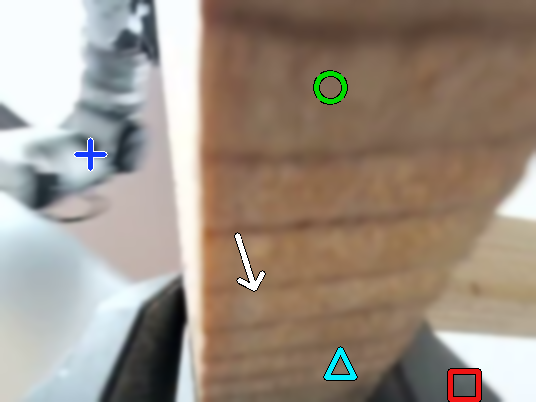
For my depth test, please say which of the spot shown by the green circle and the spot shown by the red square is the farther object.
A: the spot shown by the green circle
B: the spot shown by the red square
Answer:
B
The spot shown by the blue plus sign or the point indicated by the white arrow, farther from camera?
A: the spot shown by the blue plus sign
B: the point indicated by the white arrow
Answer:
A
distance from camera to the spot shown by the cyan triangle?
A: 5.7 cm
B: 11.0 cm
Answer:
A
